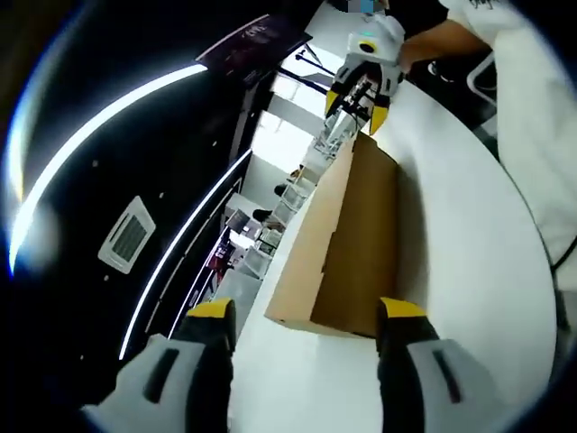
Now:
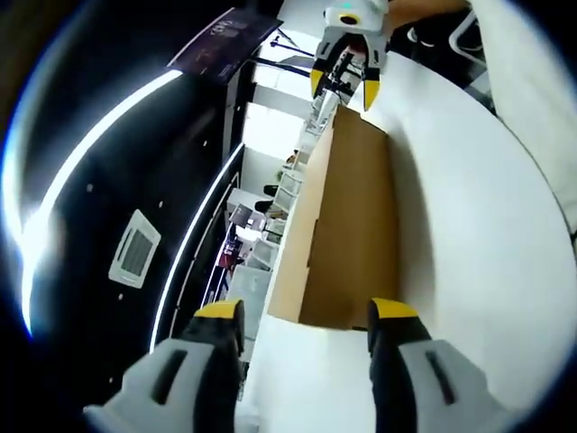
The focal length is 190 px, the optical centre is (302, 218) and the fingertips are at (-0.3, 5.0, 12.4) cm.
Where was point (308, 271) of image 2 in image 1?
[322, 276]
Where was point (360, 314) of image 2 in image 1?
[360, 319]
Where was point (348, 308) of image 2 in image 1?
[351, 314]
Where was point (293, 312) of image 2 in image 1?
[302, 313]
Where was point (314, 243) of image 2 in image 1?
[329, 252]
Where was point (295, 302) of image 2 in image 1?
[305, 304]
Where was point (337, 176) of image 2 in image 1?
[349, 196]
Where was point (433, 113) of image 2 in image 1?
[442, 148]
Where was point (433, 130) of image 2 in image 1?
[440, 165]
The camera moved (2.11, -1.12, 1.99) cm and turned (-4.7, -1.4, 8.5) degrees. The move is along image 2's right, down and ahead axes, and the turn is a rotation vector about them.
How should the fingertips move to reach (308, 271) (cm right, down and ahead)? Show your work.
Same point in image 1: (322, 276)
Lens distortion: small
Corrected for the turn = (322, 276) rotated by (4.7, 1.4, -8.5) degrees = (333, 256)
Shift in x = 333 − 308 = 25 px
Pixels from centre = 333 − 302 = 31 px
Depth = (focal length × move right − pixels from centre × move ahead) ÷ shift = (190 × 2.11 − 31 × 1.99) ÷ 25 = (400.9 − 61.69) ÷ 25 = 339.21 ÷ 25 = 13.6 cm
Right of the camera = (x − centre x) × depth ÷ focal length = (308 − 302) × 13.6 ÷ 190 = 0.4 cm
Down from the camera = (y − centre y) × depth ÷ focal length = (271 − 218) × 13.6 ÷ 190 = 3.8 cm
From the fingertips = (right, down, depth) − fingertips = (0.4, 3.8, 13.6) − (-0.3, 5.0, 12.4) = (0.7, -1.2, 1.2) cm
Between the fingers? maybe
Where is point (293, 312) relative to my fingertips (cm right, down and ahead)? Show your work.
Same point in image 1: (302, 313)
Lens distortion: too large to triangulate
Estimated depth ≈ 13.6 cm
Right of the camera ≈ -0.7 cm
Down from the camera ≈ 7.3 cm
From the fingertips = (right, down, depth) − fingertips = (-0.7, 7.3, 13.6) − (-0.3, 5.0, 12.4) = (-0.4, 2.3, 1.2) cm
Between the fingers? no
